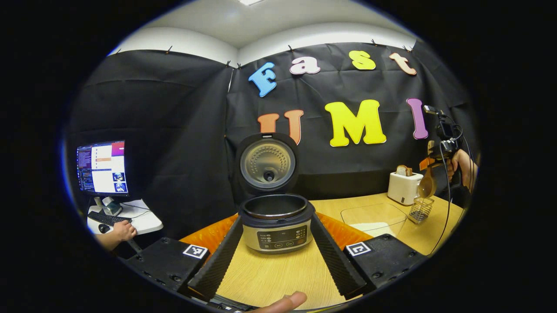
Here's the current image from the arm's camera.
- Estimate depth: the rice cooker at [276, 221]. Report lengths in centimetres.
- Roughly 28.2 cm
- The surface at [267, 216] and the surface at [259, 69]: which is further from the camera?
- The surface at [259, 69]
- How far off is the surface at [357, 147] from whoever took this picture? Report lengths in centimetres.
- Roughly 65.0 cm
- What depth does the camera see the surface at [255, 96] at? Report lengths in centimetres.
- Roughly 93.8 cm
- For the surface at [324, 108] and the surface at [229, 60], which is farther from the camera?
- The surface at [229, 60]
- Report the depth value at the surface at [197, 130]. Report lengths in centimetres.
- Roughly 82.5 cm
